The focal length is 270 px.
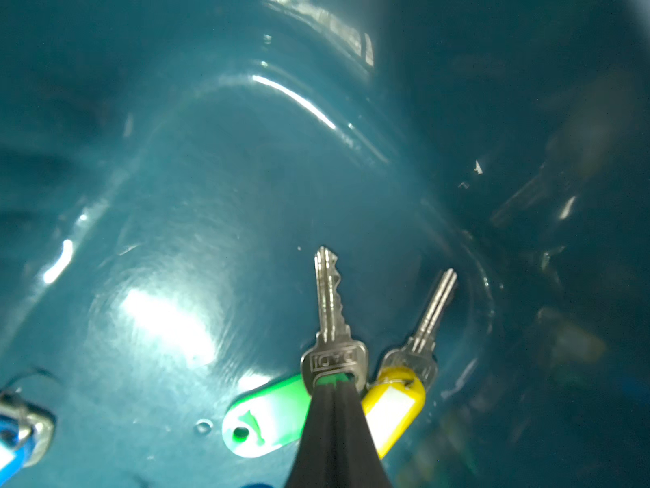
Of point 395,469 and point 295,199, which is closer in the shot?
point 295,199

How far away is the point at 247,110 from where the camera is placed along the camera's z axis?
3.24 inches

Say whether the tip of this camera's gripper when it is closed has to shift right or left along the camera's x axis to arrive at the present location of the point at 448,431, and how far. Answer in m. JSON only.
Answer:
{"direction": "right", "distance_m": 0.044}

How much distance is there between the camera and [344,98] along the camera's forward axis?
88 millimetres

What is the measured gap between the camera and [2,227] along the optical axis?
66mm

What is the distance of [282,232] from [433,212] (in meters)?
0.056

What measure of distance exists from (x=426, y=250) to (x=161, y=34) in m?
0.103

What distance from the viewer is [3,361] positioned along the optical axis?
0.264 feet

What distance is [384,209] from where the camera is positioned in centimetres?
9.8

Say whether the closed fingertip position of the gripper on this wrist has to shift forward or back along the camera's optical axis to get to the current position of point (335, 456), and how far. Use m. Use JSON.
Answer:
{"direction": "back", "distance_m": 0.030}

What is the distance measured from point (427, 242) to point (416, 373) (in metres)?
0.049

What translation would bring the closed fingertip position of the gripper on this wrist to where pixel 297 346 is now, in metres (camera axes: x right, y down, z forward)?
(-0.015, -0.017, 0.006)

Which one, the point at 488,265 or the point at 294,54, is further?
the point at 488,265

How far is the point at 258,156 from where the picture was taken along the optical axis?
0.085 m

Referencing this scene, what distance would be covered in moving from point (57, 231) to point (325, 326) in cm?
8.5

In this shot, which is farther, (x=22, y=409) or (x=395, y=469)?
(x=395, y=469)

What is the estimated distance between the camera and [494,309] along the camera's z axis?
4.31 inches

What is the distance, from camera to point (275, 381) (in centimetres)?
10.1

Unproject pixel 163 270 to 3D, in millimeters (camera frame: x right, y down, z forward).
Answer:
(-51, 8, 87)

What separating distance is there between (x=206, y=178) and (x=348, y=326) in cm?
6.8

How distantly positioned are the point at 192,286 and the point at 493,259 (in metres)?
0.111

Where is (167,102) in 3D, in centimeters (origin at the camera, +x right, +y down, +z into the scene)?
(-4.5, -3.8, 7.8)

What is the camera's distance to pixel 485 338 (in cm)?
11.0

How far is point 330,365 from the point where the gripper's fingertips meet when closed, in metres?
0.012

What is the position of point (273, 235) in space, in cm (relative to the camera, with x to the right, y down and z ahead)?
(-1.7, -0.3, 9.1)
